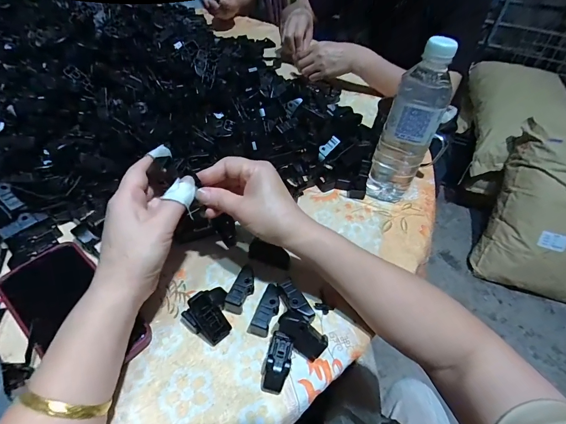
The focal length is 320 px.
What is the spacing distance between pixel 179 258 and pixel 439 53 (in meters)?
0.366

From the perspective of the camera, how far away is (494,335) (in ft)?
0.995

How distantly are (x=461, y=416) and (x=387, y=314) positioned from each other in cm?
11.3

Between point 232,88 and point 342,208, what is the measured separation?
10.41 inches

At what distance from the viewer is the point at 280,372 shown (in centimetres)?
28.3

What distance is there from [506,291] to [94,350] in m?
1.575

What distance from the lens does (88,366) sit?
222 mm

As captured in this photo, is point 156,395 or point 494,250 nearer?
point 156,395

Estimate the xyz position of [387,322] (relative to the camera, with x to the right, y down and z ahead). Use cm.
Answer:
(10.1, 10.5, 30.4)

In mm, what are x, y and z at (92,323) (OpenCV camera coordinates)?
(-132, 77, 228)

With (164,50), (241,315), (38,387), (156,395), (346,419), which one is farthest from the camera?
(346,419)

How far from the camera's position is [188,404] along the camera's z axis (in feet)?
0.909

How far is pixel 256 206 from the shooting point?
0.960 ft

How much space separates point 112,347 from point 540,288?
166.7 cm

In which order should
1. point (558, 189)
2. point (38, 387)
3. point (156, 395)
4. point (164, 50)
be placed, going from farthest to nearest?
1. point (558, 189)
2. point (164, 50)
3. point (156, 395)
4. point (38, 387)

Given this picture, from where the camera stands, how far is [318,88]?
62.3 centimetres

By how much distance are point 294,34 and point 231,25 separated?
1.112 ft

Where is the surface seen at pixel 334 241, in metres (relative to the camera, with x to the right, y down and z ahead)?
(0.049, 0.027, 0.304)

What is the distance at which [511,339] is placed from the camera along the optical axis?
1.260 m

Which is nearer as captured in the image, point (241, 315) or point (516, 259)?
point (241, 315)

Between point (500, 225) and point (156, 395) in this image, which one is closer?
point (156, 395)

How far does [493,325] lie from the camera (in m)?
1.282

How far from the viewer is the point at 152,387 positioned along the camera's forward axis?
11.18 inches
